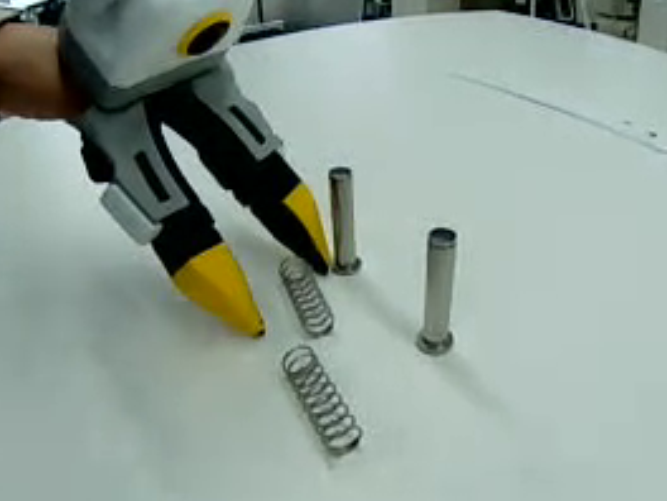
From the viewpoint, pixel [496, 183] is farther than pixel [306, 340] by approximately 5.1 inches.
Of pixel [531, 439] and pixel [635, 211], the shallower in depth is pixel [531, 439].
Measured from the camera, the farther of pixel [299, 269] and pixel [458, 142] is pixel [458, 142].
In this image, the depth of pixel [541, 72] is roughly 26.4 inches.
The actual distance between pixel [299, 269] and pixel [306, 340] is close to 1.9 inches.
